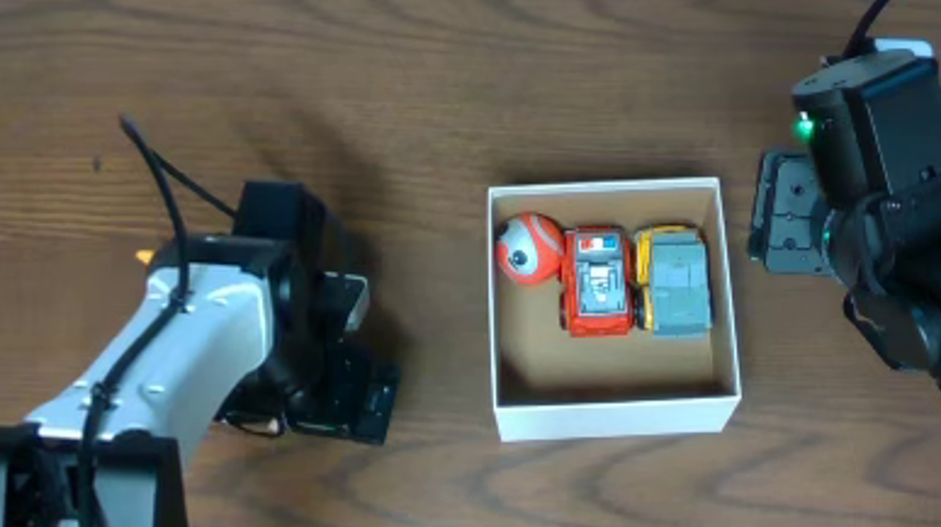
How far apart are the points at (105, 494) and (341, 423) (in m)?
0.350
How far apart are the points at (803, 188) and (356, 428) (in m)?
0.375
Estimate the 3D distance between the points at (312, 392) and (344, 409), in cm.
2.9
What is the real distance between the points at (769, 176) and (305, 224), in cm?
31.3
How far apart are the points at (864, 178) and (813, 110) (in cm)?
3.9
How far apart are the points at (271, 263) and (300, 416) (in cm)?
19.4
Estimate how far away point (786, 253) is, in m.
0.630
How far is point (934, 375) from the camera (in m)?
0.489
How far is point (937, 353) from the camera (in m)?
0.459
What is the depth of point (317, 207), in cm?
76.5
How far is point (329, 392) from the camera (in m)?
0.804
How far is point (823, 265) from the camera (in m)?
0.632
